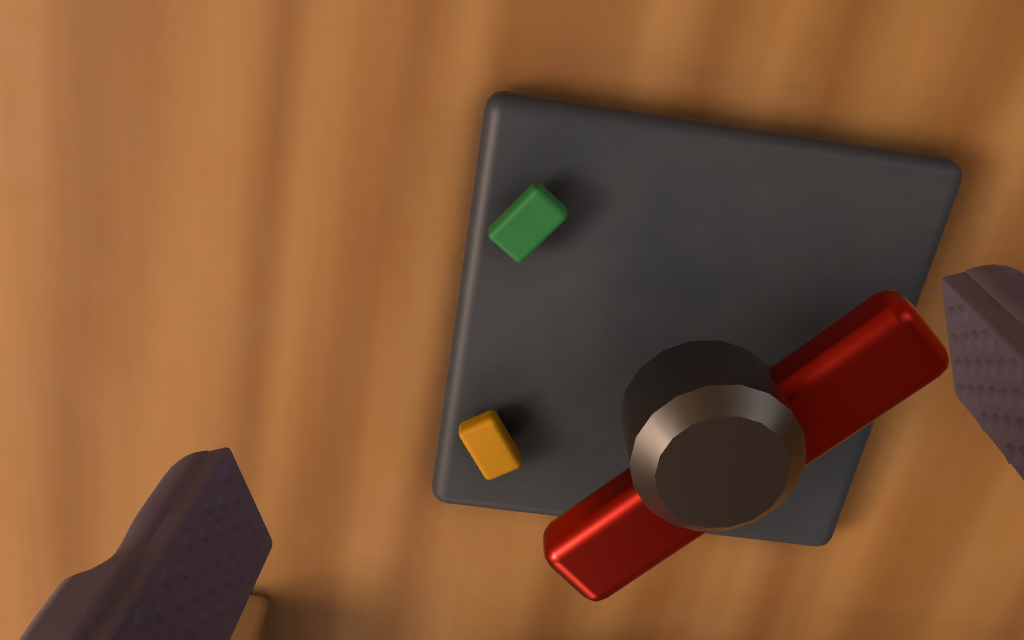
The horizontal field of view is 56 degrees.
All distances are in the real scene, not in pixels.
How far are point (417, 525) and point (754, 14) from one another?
21.6cm

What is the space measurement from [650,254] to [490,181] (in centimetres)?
5.6

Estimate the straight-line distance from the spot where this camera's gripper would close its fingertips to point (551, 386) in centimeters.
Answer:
17.5

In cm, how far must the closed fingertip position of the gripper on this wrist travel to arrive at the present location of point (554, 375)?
17.3

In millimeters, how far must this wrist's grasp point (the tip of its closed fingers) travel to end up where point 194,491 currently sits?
59

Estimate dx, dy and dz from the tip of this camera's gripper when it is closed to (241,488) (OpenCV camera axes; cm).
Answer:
(-5.4, 1.2, 0.5)

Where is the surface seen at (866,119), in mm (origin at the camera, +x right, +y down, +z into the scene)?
(110, -62, 302)

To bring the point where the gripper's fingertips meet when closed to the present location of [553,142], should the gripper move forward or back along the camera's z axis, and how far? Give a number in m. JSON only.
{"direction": "forward", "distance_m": 0.139}

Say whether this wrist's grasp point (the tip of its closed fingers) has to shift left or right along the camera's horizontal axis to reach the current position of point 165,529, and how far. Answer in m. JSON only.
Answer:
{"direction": "left", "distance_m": 0.059}

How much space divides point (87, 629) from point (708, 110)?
238mm

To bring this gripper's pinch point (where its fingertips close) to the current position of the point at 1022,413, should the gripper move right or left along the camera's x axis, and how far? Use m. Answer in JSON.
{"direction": "right", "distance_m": 0.052}

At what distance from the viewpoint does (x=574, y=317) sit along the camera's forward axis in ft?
1.036

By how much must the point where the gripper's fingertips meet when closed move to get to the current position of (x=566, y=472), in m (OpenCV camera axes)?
(0.009, 0.038, 0.190)

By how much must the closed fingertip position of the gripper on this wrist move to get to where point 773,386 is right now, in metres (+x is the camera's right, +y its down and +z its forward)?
(0.060, 0.002, 0.112)

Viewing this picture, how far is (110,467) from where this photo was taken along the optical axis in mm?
356

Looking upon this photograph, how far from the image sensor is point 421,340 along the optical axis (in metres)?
0.335

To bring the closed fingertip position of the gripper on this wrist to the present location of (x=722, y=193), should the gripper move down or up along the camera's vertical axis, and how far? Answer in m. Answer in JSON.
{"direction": "up", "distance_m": 0.054}

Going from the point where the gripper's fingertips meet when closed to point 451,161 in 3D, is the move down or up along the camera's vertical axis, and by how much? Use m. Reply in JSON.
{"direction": "up", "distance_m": 0.066}

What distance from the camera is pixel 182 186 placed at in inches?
12.20

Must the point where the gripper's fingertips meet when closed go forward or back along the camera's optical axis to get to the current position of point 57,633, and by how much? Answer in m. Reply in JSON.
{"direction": "back", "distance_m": 0.034}
